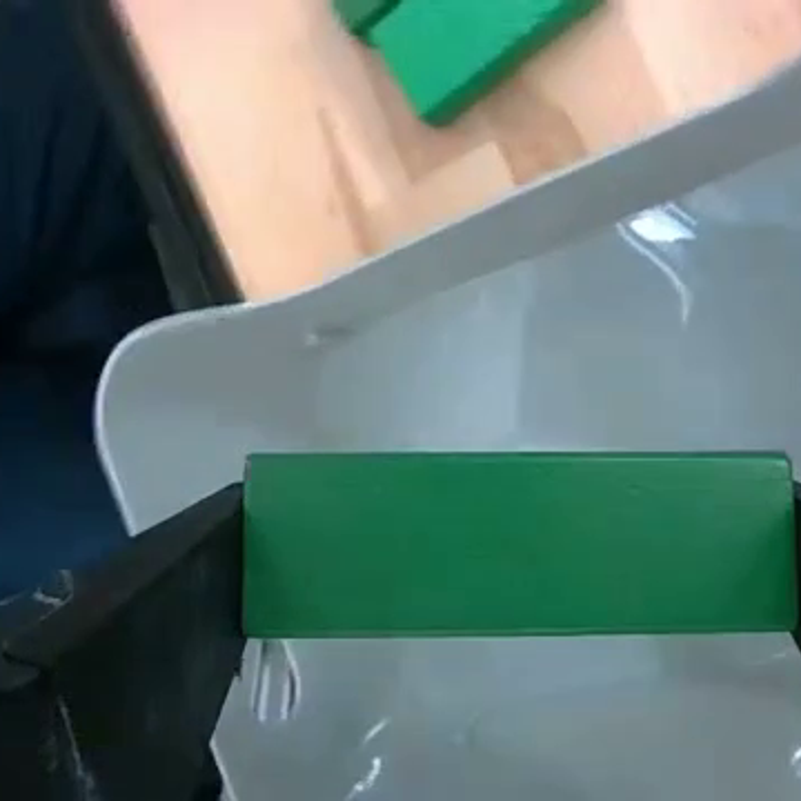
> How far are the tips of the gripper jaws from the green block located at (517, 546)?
It measures 0.9cm.
